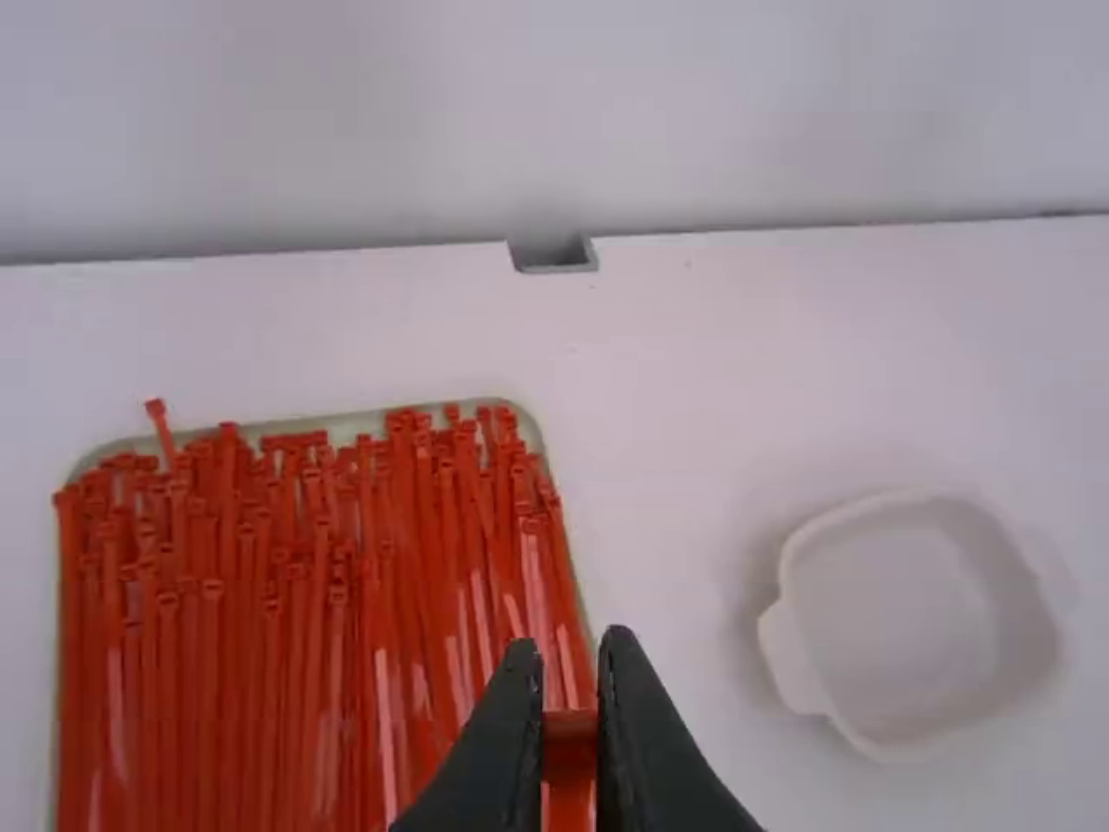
> Does the white square dish stretch wider than 22 cm?
No
